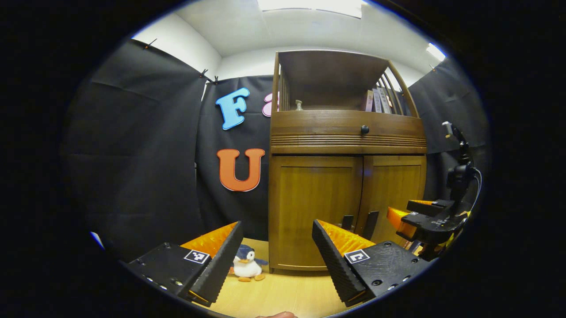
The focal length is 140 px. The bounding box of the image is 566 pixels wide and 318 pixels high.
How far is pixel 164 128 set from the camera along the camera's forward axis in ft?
1.923

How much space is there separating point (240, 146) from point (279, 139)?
0.551m

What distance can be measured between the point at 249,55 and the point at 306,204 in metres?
2.048

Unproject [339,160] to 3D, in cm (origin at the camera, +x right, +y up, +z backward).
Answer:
(16.1, 0.1, -37.3)

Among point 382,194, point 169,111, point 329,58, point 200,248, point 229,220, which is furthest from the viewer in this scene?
point 229,220

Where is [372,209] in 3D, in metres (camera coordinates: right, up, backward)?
(0.276, -0.168, -0.343)

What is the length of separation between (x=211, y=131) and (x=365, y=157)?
92.3 centimetres

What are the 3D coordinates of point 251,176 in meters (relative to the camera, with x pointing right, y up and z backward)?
(-0.185, -0.113, -0.856)

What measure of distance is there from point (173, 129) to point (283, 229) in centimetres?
83.5

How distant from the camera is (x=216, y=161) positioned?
875 millimetres

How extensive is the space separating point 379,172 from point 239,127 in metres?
0.855

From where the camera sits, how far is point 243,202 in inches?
33.33

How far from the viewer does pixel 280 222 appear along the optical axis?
0.394 m

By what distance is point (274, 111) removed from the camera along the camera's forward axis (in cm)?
43.4

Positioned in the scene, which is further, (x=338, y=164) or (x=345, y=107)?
(x=345, y=107)

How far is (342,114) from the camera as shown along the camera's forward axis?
37.6 cm

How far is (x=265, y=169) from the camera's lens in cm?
85.3

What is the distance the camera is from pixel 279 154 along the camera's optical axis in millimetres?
403

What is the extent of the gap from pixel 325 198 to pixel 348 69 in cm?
72.3

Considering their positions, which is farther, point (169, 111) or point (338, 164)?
point (169, 111)

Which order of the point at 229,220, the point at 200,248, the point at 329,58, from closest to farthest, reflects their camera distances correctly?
the point at 200,248, the point at 329,58, the point at 229,220

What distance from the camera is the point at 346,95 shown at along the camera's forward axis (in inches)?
29.04
